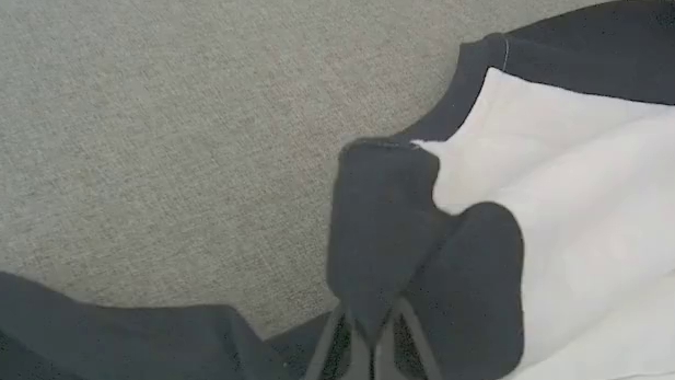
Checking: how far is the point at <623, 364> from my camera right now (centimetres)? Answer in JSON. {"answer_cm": 17.7}
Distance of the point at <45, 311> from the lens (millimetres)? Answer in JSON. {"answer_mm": 165}
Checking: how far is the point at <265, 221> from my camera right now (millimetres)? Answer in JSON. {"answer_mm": 214}
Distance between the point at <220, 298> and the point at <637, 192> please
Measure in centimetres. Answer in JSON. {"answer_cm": 17.3}
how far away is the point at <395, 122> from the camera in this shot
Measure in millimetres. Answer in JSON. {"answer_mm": 256}
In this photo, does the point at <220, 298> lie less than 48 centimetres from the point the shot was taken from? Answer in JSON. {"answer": true}
